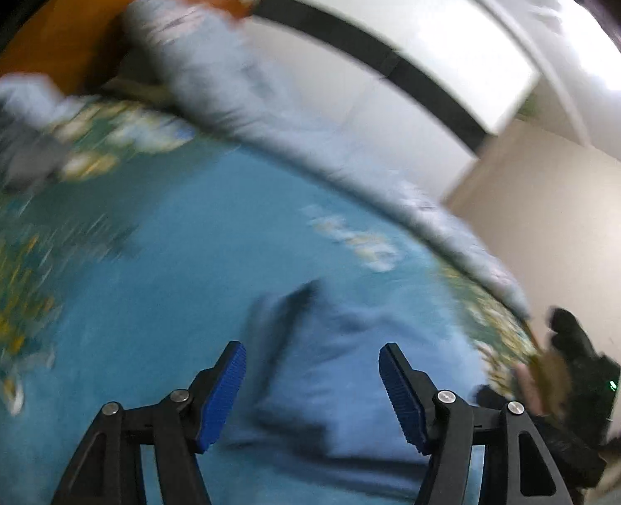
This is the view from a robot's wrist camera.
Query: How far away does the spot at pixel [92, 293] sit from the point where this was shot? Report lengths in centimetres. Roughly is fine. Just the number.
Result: 14
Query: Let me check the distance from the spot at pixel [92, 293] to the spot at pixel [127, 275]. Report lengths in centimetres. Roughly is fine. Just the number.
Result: 4
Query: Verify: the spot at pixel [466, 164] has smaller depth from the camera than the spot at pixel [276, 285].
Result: No.
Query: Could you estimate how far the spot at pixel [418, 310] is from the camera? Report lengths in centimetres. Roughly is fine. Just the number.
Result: 38
